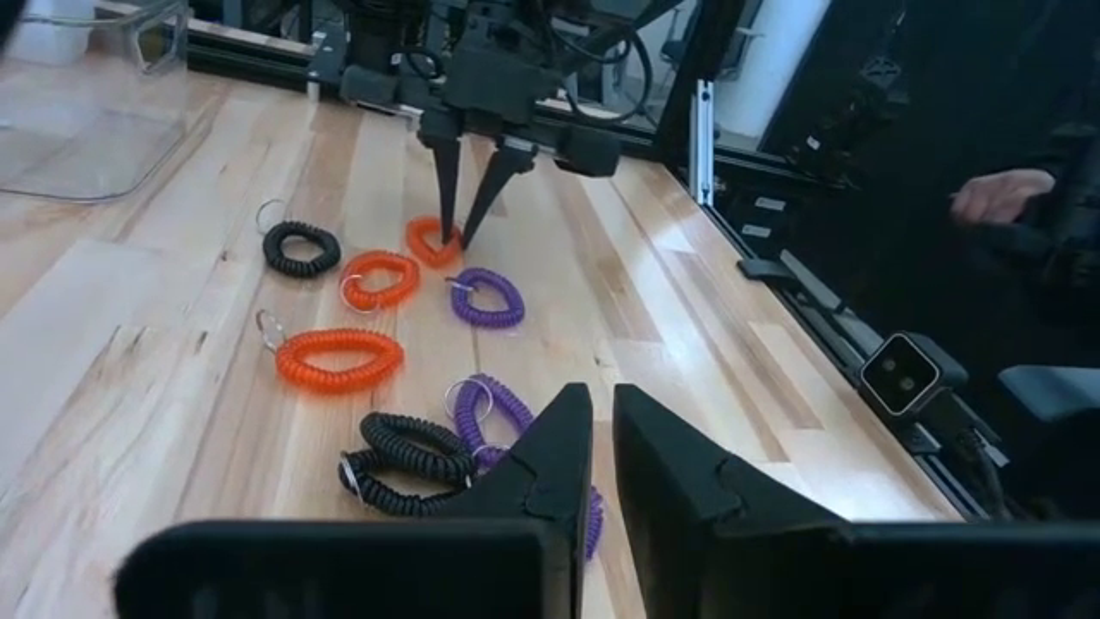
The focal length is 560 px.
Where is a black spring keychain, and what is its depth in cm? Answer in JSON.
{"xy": [444, 465], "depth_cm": 23.3}
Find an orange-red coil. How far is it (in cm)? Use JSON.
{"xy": [425, 226], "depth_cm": 41.7}
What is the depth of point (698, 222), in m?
0.58
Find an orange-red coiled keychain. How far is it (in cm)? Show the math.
Position in the image: (337, 341)
Endpoints: (266, 346), (394, 371)
Apparent span = √((394 - 266)² + (371 - 346)²) = 130 px
Actual span ≈ 6.5 cm
Distance = focal length × actual span / apparent span = 560 × 6.5 / 130 = 28.0 cm
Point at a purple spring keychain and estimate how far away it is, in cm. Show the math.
Position in the image: (475, 277)
Endpoints: (451, 298), (521, 298)
Apparent span = 521 - 451 = 70 px
Actual span ≈ 4.6 cm
Distance = focal length × actual span / apparent span = 560 × 4.6 / 70 = 36.8 cm
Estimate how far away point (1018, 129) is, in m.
1.71
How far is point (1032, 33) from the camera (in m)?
1.70
